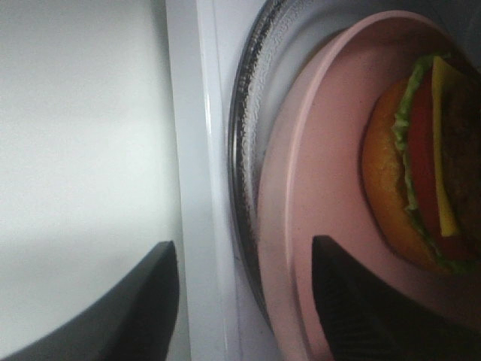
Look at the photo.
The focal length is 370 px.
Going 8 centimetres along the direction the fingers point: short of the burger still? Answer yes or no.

no

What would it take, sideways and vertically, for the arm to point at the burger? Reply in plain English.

Go 7.9 centimetres right and 1.6 centimetres up.

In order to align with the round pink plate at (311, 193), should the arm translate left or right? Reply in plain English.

Hmm, right.

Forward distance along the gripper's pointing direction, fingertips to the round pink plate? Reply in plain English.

Looks like 5.4 centimetres.

